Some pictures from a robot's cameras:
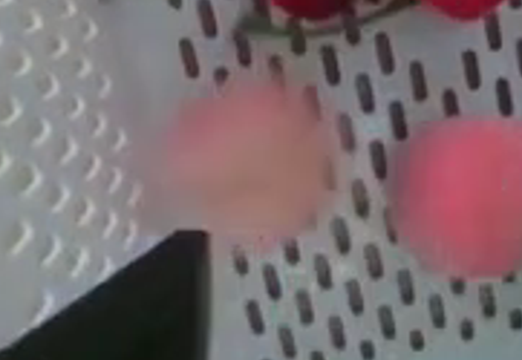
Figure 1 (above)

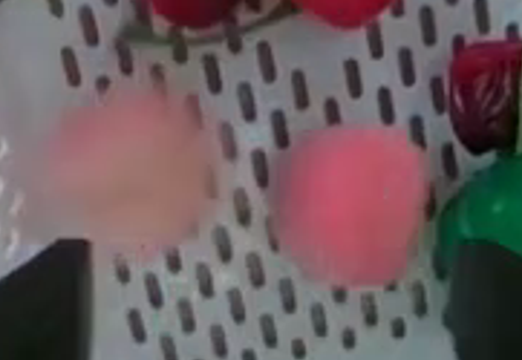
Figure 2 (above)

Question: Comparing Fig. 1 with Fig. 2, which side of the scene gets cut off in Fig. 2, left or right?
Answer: left

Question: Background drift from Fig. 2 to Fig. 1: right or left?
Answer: right

